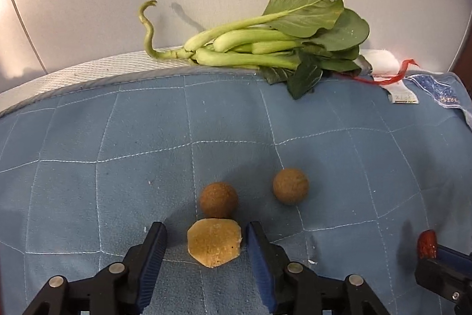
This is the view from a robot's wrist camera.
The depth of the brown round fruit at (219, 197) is 4.4 inches.
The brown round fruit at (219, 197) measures 0.8 inches across.
